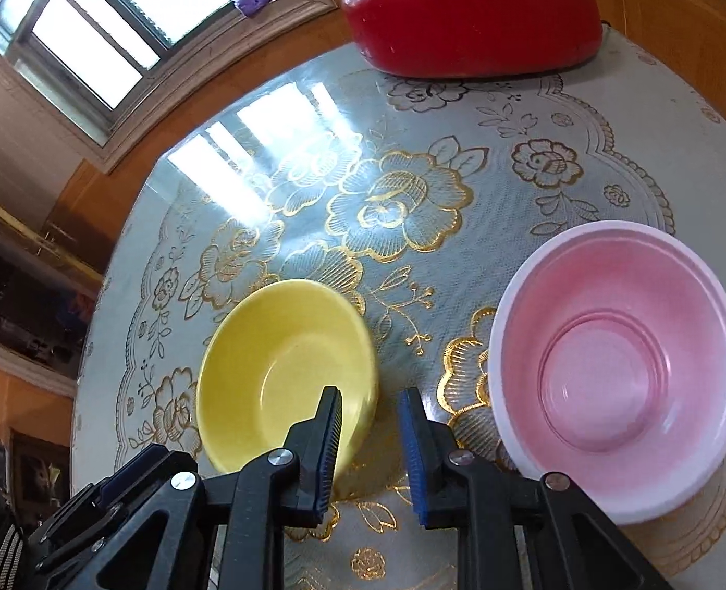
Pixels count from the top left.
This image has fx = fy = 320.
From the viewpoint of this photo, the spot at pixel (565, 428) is 5 inches away.
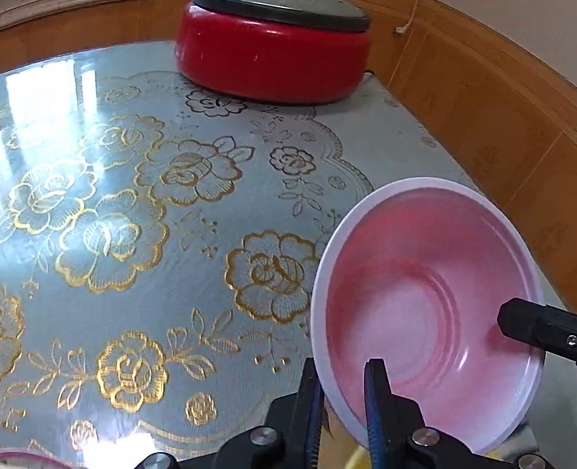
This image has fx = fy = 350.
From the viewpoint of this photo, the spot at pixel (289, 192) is 14 inches away.
